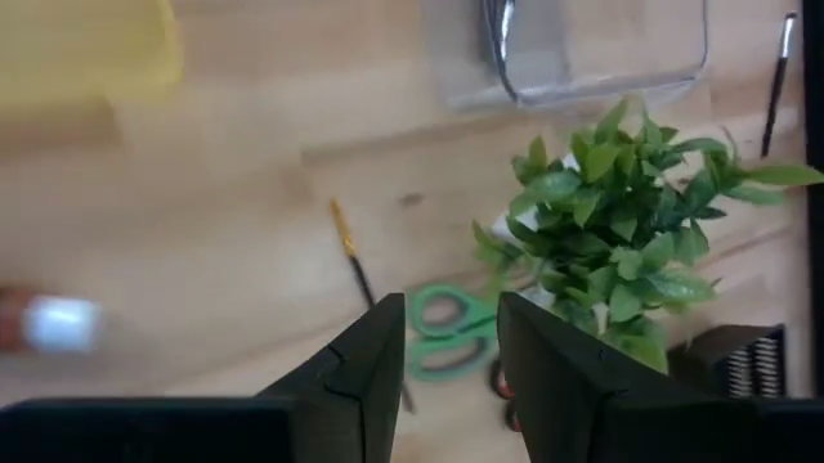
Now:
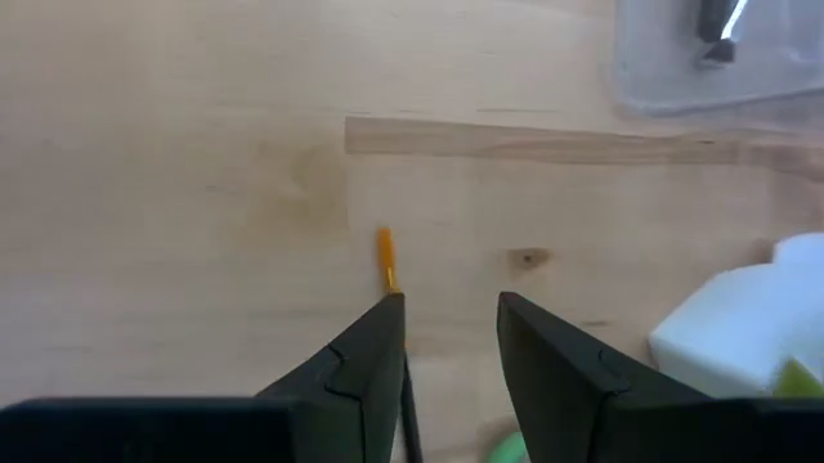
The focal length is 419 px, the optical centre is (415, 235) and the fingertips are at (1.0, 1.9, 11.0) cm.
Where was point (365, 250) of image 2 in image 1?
[322, 210]
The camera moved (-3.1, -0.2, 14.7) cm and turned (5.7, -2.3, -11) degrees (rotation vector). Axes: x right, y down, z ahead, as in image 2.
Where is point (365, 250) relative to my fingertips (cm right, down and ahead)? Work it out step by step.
Same point in image 1: (322, 210)
Lens distortion: small, but the shift is too small to rely on once the turn is undone
Estimated depth ≈ 13.7 cm
Right of the camera = (x - centre x) × depth / focal length = (365 - 415) × 13.7 / 419 = -1.6 cm
Down from the camera = (y - centre y) × depth / focal length = (250 - 235) × 13.7 / 419 = 0.5 cm
From the fingertips = (right, down, depth) - fingertips = (-1.6, 0.5, 13.7) - (1.0, 1.9, 11.0) = (-2.6, -1.4, 2.7) cm
Between the fingers? no
